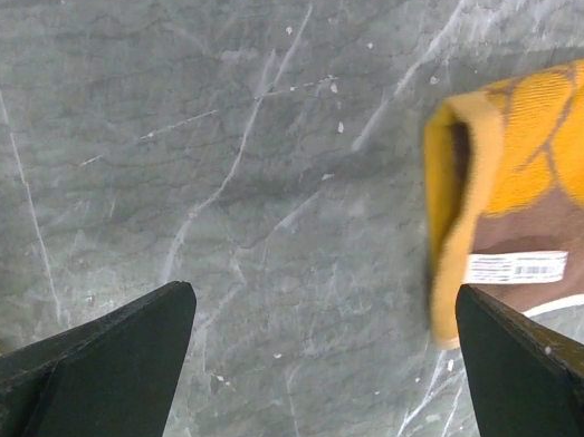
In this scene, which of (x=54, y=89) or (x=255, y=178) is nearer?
(x=54, y=89)

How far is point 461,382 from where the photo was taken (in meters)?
0.252

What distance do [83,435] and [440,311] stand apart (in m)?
0.183

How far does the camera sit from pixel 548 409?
7.7 centimetres

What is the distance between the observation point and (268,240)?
0.203 m

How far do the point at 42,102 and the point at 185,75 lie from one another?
0.048m

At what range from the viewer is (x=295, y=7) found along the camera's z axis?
0.183 metres

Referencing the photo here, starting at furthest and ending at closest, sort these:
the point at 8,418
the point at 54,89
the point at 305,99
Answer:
the point at 305,99 > the point at 54,89 > the point at 8,418

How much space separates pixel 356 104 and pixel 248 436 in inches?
6.25

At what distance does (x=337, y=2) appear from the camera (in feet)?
0.611

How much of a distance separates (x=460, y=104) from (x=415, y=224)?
0.186ft

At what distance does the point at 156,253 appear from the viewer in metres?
0.193

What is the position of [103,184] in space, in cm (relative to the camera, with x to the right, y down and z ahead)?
(-6.7, -1.2, 18.2)

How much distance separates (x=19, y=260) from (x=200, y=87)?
0.294 ft

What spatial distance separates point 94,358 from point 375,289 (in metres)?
0.149

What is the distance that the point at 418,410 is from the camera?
249 millimetres

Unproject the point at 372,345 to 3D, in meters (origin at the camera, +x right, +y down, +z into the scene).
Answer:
(0.039, 0.062, 0.230)

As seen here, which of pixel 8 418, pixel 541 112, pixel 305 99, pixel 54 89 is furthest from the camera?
pixel 541 112

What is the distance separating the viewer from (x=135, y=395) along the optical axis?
11.2 cm

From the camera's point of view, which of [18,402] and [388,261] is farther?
[388,261]

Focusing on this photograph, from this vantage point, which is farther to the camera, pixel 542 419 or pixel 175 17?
pixel 175 17

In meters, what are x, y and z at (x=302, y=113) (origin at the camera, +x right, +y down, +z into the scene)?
(0.005, -0.042, 0.193)

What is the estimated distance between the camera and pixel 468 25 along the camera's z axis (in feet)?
0.661
